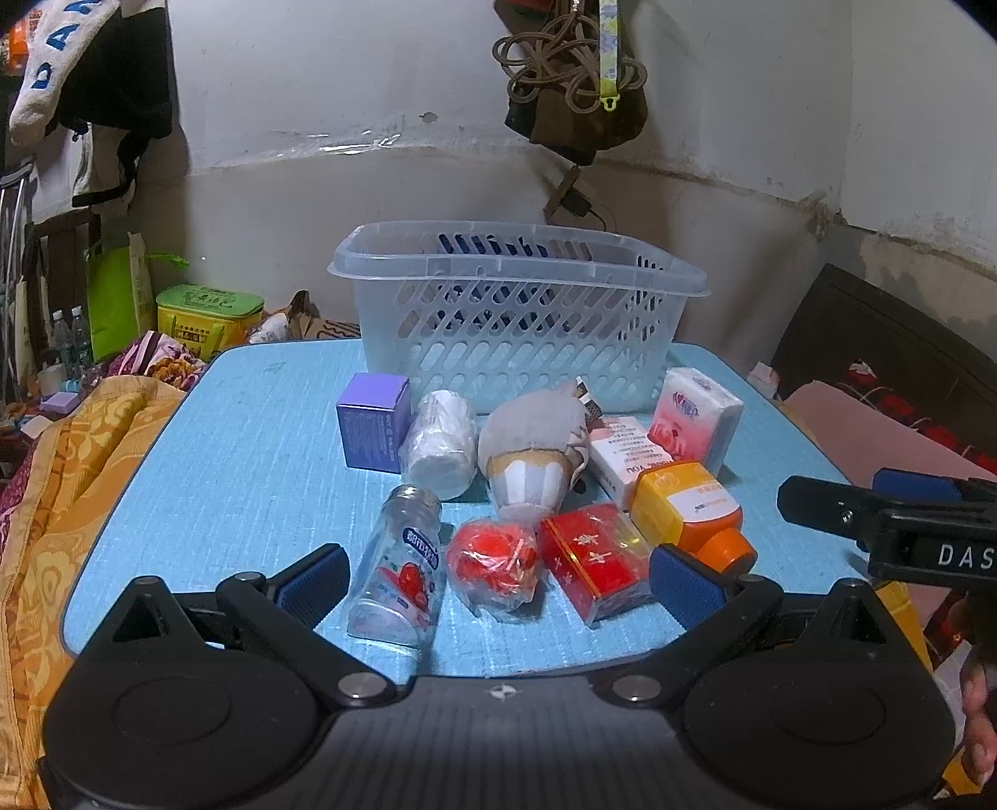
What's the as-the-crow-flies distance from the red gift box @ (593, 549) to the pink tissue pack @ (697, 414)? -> approx. 123 millimetres
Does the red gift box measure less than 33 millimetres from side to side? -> no
